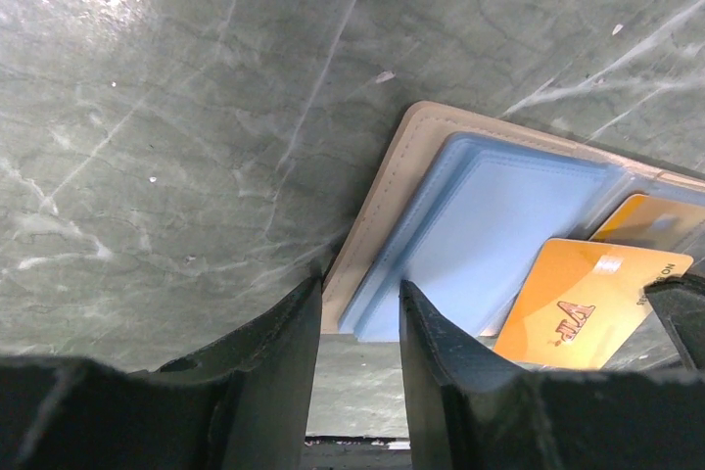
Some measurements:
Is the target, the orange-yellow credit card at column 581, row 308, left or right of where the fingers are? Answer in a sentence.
To reach the orange-yellow credit card at column 581, row 308, the hand has to go right.
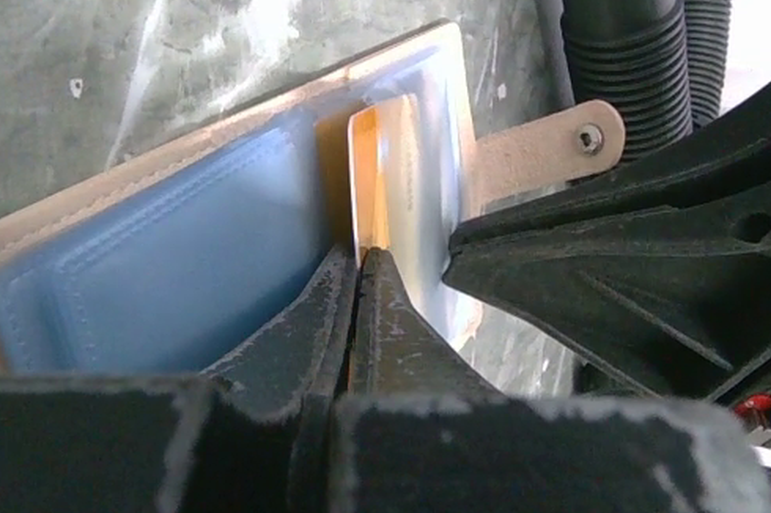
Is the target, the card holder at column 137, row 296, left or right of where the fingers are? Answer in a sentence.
To reach the card holder at column 137, row 296, the hand has to go left.
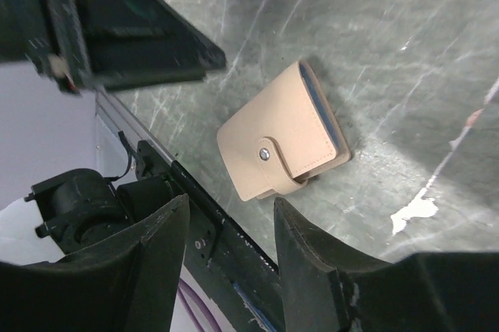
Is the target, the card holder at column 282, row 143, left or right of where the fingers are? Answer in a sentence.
To reach the card holder, the hand has to go right.
